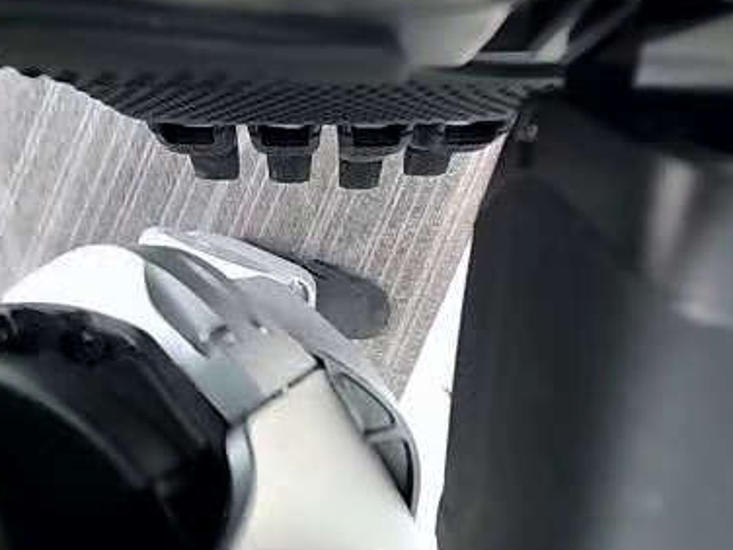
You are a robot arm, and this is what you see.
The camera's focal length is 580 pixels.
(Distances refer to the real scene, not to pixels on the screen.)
Going straight from the point at [390, 529] to the point at [262, 496] covers 3.4 centimeters.
The point at [398, 318] and the point at [262, 496] differ in depth, and the closer of them is the point at [262, 496].
In the depth comparison of the point at [390, 529] and the point at [572, 215], the closer one is the point at [572, 215].
The point at [496, 488] sits 6.2 centimeters from the camera.
The distance from the camera to the point at [470, 488] is 6.6 centimeters.
